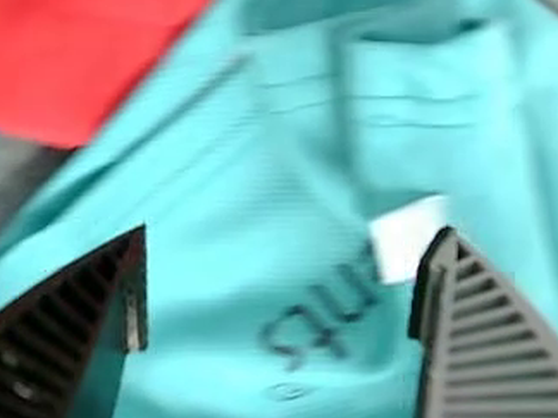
The surface at [74, 351] is at a depth of 10.0 centimeters.
The surface at [331, 209] lies at roughly 19.5 centimeters from the camera.
The surface at [126, 336] lies at roughly 12.2 centimeters from the camera.
The range from the camera to the surface at [343, 2] is 18.7 centimeters.
Relative to the camera, the surface at [69, 165] sits at a depth of 17.9 centimeters.
From where the picture was taken, the surface at [422, 92] is about 18.9 centimeters away.
The surface at [28, 104] has a depth from the camera of 17.6 centimeters.
